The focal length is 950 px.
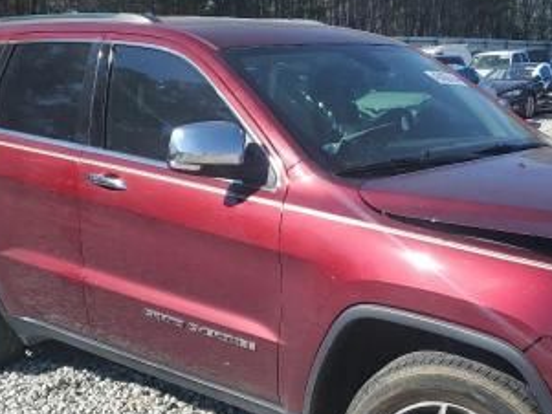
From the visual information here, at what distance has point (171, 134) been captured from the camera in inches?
147

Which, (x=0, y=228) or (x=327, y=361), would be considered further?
(x=0, y=228)

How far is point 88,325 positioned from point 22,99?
3.81 ft

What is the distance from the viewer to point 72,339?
14.5 feet

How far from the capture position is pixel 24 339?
4.78 meters

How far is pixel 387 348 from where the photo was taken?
3381 millimetres

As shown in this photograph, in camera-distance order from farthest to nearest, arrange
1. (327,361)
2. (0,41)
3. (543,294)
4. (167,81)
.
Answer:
(0,41) → (167,81) → (327,361) → (543,294)

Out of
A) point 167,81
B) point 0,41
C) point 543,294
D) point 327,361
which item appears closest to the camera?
point 543,294

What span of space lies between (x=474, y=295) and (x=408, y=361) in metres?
0.40

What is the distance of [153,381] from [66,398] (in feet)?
1.45

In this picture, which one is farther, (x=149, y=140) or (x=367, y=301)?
(x=149, y=140)

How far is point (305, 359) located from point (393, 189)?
2.25ft

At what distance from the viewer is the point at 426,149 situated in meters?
3.73

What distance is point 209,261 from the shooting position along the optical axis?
3634 millimetres

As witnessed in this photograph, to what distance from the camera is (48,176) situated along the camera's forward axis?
4.31 metres

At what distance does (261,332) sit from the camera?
11.5 ft

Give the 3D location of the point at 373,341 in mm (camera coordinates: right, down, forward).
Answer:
(347, 481, 3348)

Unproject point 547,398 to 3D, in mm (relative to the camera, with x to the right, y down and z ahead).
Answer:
(820, 577, 2785)

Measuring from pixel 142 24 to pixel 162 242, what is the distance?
3.33 ft

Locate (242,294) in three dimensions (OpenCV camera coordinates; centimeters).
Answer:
(-12, 33, 354)

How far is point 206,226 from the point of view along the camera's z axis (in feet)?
11.9

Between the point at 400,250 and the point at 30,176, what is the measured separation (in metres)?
2.05
